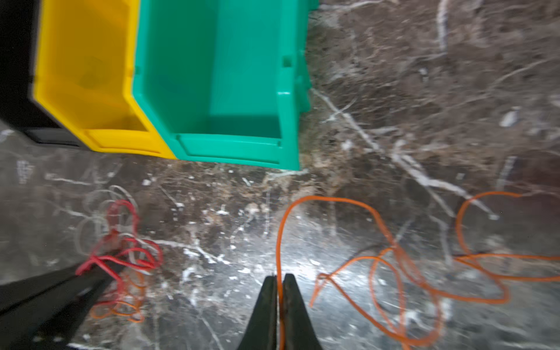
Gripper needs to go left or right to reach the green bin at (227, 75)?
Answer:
Left for the green bin at (227, 75).
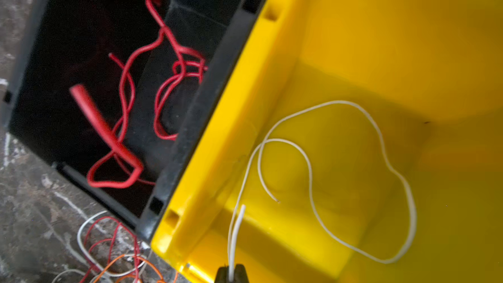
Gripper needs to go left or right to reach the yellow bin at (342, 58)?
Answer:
Right for the yellow bin at (342, 58).
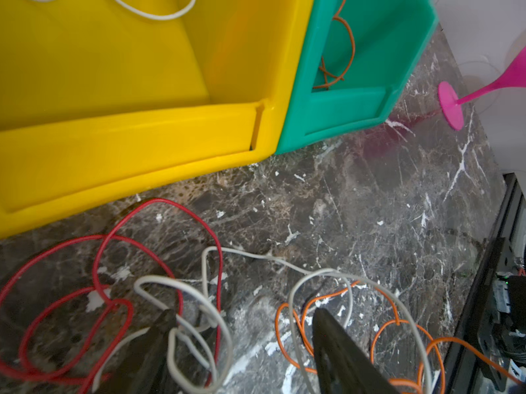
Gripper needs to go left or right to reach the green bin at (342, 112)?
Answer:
Right for the green bin at (342, 112).
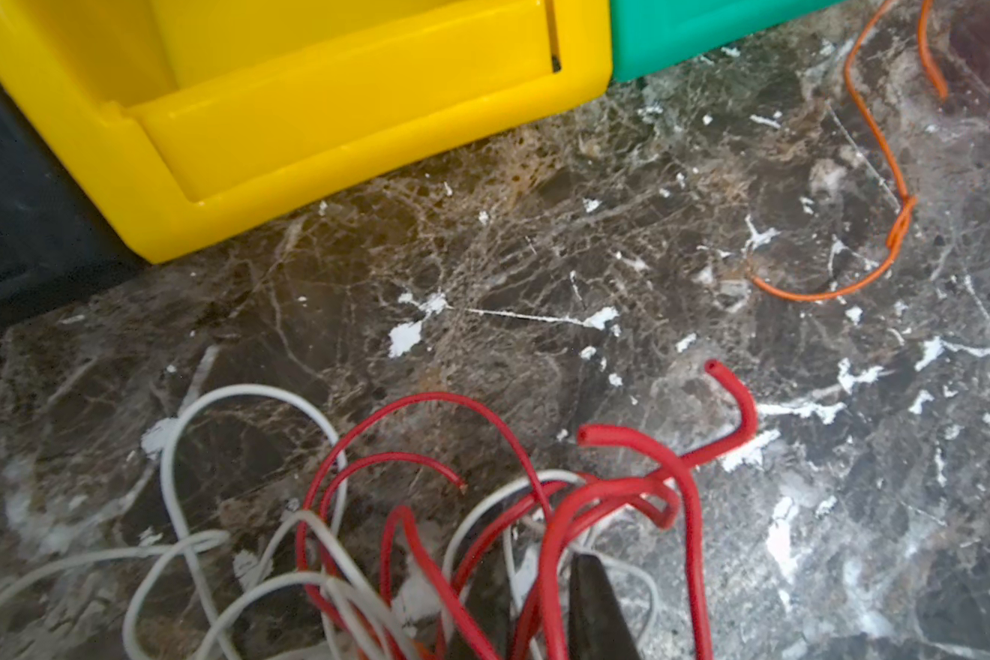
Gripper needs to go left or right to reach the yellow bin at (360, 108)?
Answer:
Left for the yellow bin at (360, 108).
